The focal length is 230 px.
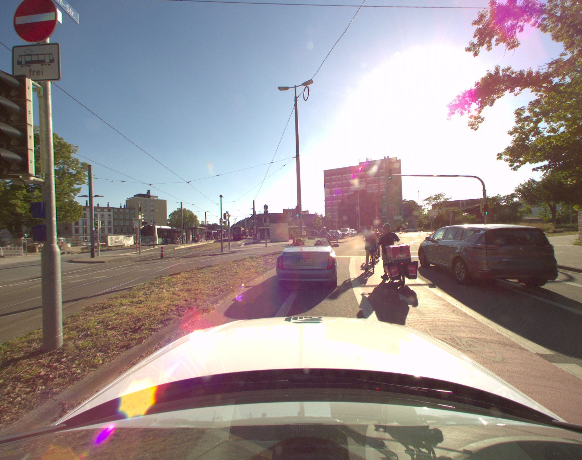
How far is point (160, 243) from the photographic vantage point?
36.1 meters

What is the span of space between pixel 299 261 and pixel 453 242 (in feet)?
15.1

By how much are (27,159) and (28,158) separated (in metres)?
0.02

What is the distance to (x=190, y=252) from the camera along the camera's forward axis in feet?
70.8

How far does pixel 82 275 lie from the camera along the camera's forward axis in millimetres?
10323

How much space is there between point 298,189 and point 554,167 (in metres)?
14.5

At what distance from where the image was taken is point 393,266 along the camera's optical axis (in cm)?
603

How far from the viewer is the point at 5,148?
2.87m

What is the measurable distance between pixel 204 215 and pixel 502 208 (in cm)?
9127

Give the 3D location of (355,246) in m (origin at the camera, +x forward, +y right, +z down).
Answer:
(20.74, 5.98, 1.44)

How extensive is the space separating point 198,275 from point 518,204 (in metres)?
97.7

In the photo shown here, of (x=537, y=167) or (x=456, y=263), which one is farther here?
(x=537, y=167)

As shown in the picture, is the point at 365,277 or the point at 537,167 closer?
the point at 365,277

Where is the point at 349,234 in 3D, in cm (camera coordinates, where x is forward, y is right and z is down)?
(3718, 961, 64)

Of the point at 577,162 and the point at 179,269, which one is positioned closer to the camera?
the point at 179,269

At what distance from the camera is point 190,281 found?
6.80 m

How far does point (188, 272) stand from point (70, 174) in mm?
54158

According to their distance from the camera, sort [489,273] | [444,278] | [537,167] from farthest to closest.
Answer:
[537,167]
[444,278]
[489,273]

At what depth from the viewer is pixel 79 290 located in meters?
7.30

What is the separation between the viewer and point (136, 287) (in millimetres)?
6418

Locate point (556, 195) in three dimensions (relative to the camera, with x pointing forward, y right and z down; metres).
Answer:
(12.84, 15.67, -2.02)

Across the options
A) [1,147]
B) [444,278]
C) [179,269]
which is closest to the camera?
[1,147]

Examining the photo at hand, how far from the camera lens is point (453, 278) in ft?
22.1
